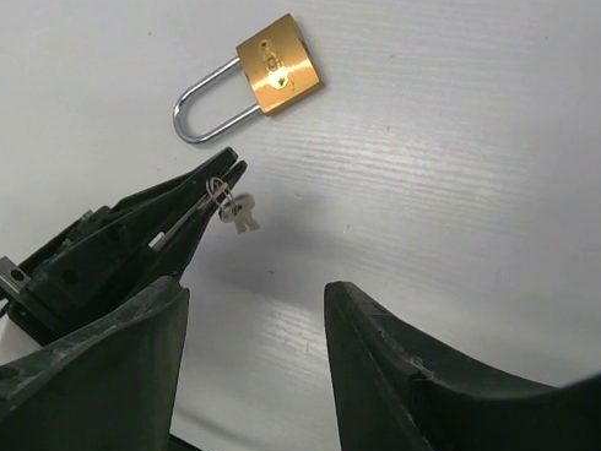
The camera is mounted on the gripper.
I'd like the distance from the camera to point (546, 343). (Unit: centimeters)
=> Estimated at 28.1 cm.
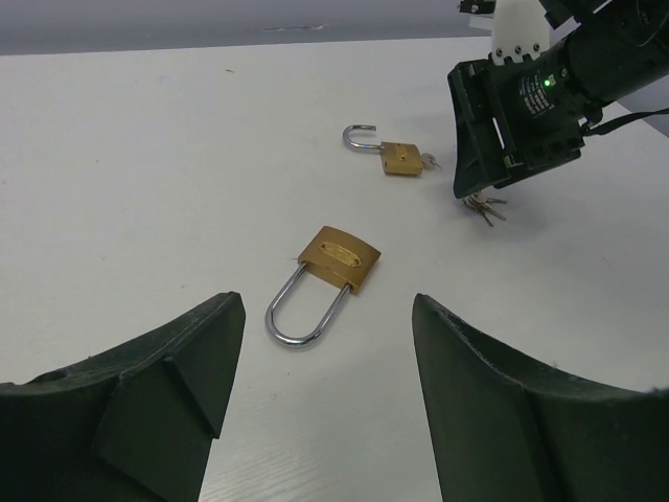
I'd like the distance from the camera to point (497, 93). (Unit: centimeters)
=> Estimated at 31.6 cm.
